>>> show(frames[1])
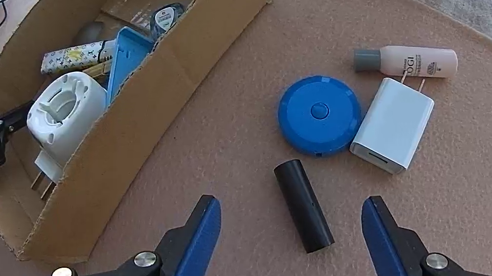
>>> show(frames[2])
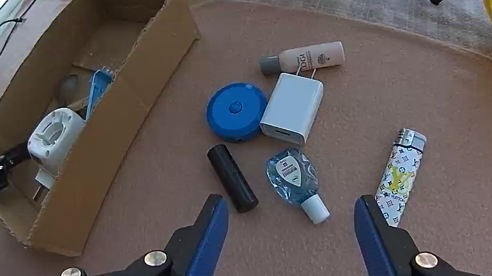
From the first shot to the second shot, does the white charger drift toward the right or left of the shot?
left
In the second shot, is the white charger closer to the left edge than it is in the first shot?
yes
